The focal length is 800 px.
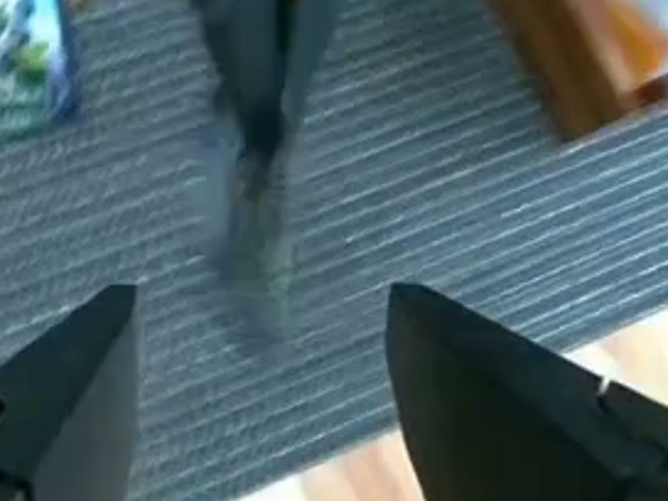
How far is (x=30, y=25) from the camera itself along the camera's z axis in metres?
0.29

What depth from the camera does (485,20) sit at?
0.35 meters

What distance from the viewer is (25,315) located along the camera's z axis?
0.935 ft

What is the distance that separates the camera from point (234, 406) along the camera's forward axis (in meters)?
0.30

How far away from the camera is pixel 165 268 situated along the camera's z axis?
301mm

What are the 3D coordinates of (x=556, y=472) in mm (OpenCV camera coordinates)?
(18, 18, 72)

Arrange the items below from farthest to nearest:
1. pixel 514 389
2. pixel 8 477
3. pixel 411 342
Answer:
1. pixel 411 342
2. pixel 514 389
3. pixel 8 477

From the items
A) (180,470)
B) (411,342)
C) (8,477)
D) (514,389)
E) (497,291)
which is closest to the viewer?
(8,477)

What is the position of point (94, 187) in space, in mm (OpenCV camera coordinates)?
(-92, -24, 297)

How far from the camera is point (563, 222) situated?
0.34 meters

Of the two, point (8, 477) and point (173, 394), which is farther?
point (173, 394)

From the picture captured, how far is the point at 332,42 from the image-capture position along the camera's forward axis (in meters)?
0.33

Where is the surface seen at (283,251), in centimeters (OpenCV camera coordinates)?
(-2.0, 0.0, 31.3)

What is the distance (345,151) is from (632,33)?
0.11 metres

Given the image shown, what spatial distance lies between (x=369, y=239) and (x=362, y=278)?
0.052 ft

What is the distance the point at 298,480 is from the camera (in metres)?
0.30

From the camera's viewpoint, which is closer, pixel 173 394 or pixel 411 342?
pixel 411 342

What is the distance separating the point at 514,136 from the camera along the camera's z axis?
1.130ft

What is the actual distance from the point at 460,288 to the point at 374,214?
4.4 centimetres

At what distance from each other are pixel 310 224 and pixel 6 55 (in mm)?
136

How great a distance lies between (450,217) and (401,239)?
23 millimetres

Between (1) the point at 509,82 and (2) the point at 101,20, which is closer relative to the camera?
(2) the point at 101,20

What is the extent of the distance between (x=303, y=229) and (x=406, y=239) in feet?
0.14
